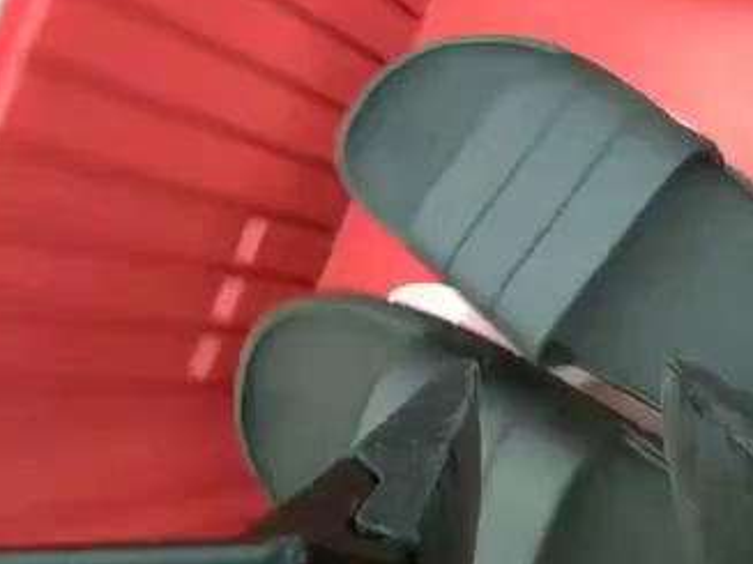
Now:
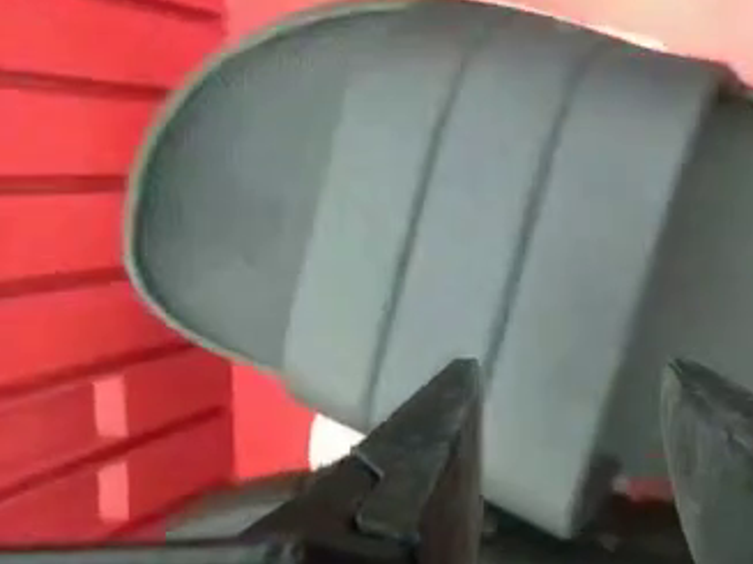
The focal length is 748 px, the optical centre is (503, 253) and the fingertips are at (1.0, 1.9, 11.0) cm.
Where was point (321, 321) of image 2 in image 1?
[446, 203]
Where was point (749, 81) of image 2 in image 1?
[724, 157]
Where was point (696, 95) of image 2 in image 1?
[680, 157]
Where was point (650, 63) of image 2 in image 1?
[671, 128]
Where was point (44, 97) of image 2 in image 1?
[303, 27]
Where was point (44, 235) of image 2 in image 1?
[270, 113]
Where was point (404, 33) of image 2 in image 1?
[547, 67]
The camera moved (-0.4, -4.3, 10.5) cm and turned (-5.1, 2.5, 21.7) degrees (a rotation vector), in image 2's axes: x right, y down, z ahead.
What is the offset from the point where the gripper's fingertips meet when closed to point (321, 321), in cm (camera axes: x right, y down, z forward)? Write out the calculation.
Match in image 1: (446, 203)
Lens distortion: small
With the camera's turn undone = (446, 203) rotated by (5.1, -2.5, -21.7) degrees = (386, 168)
Disparity in y = 168 - 321 = -153 px
Pixels from centre = 168 - 253 = -85 px
Depth = (focal length × move down - pixels from centre × move ahead) / disparity = (748 × (-4.3) - (-85) × 10.5) / (-153) = (-3216.4 - (-892.5)) / (-153) = -2323.9 / (-153) = 15.2 cm
Right of the camera = (x - centre x) × depth / focal length = (321 - 503) × 15.2 / 748 = -3.7 cm
Down from the camera = (y - centre y) × depth / focal length = (321 - 253) × 15.2 / 748 = 1.4 cm
Offset = (right, down, depth) - fingertips = (-3.7, 1.4, 15.2) - (1.0, 1.9, 11.0) = (-4.7, -0.5, 4.2) cm
Between the fingers? no
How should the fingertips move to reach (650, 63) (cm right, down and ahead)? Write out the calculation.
Match in image 1: (671, 128)
Lens distortion: small
With the camera's turn undone = (671, 128) rotated by (5.1, -2.5, -21.7) degrees = (570, 13)
Disparity in x = 570 - 650 = -80 px
Pixels from centre = 570 - 503 = 67 px
Depth = (focal length × move right - pixels from centre × move ahead) / disparity = (748 × (-0.4) - 67 × 10.5) / (-80) = (-299.2 - 703.5) / (-80) = -1002.7 / (-80) = 12.5 cm
Right of the camera = (x - centre x) × depth / focal length = (650 - 503) × 12.5 / 748 = 2.5 cm
Down from the camera = (y - centre y) × depth / focal length = (63 - 253) × 12.5 / 748 = -3.2 cm
Offset = (right, down, depth) - fingertips = (2.5, -3.2, 12.5) - (1.0, 1.9, 11.0) = (1.5, -5.1, 1.5) cm
Between the fingers? no
